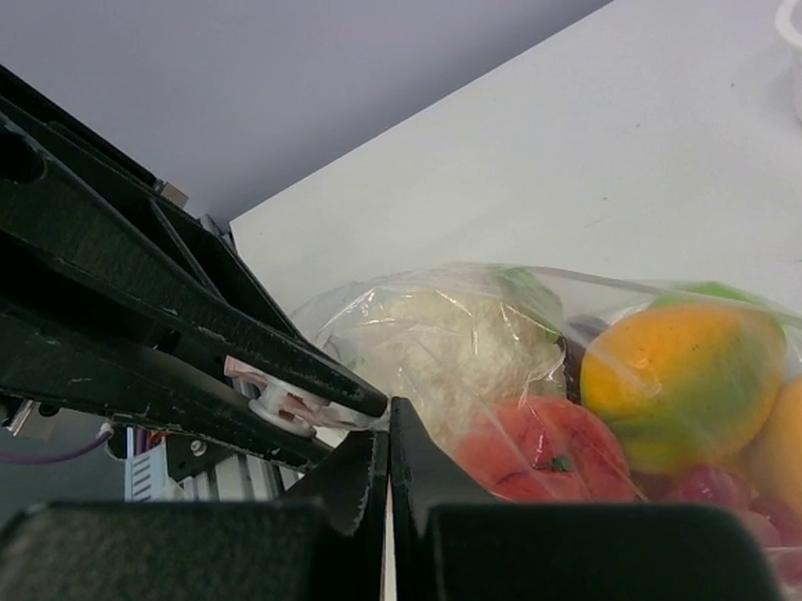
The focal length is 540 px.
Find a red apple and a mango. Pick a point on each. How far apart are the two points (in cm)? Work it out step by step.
Red apple: pixel (542, 449), depth ≈ 19.2 cm
Mango: pixel (683, 379), depth ≈ 20.3 cm
Gap across the image ≈ 6.1 cm
Depth gap = 20.3 - 19.2 = 1.1 cm
Straight-line distance = √(gap across the image² + depth gap²) = √(6.1² + 1.1²) = 6.2 cm
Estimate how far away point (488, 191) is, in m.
0.547
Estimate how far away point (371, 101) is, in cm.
71.5
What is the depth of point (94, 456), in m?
0.522
